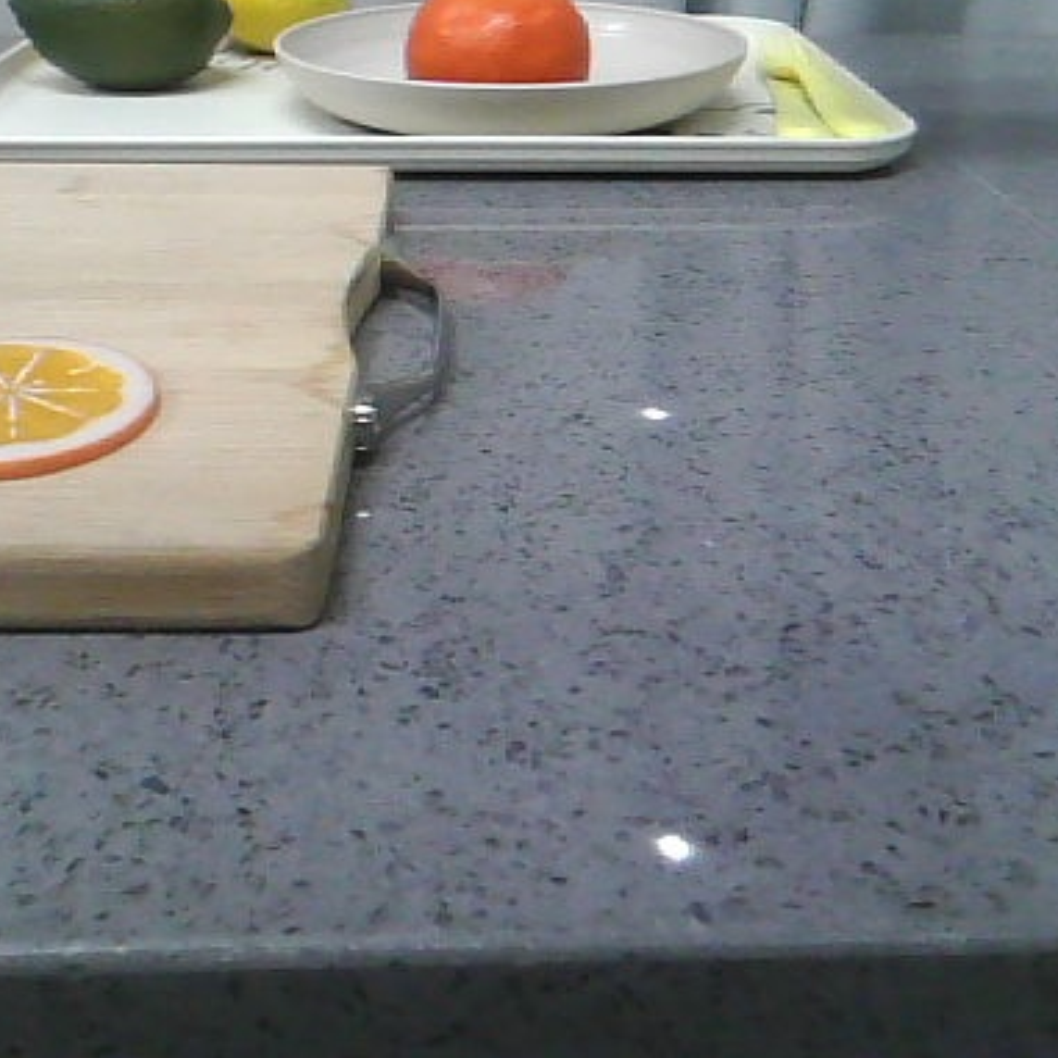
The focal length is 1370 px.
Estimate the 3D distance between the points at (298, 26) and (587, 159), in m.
0.224
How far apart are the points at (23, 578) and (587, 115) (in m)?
0.316
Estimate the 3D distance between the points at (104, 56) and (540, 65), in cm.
20.2
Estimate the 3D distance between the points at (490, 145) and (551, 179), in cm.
2.5
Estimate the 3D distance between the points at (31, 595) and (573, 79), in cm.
32.3
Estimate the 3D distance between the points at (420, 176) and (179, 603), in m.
0.286
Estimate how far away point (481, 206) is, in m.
0.490
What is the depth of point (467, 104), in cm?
48.9
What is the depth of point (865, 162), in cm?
48.4
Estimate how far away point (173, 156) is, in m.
0.481
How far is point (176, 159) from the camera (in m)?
0.481
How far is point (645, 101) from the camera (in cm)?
49.6
